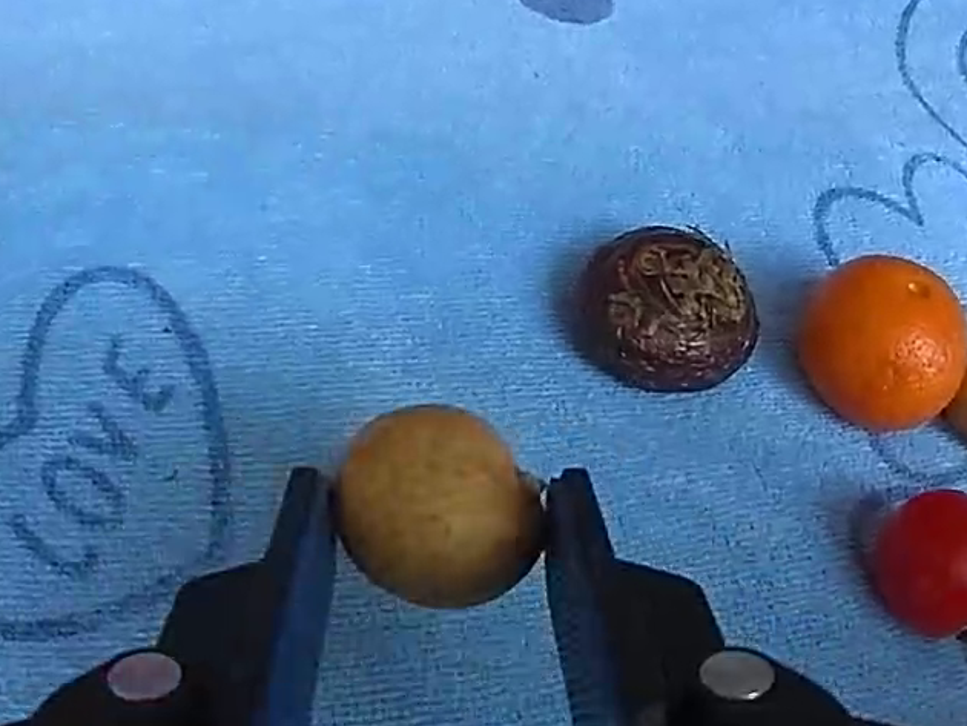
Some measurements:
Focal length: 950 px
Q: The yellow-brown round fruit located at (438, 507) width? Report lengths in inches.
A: 1.0in
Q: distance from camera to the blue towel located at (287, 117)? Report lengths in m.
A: 0.238m
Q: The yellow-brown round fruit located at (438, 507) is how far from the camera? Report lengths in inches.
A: 4.3in
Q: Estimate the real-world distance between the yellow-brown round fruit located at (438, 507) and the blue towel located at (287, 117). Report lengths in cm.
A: 14.9cm
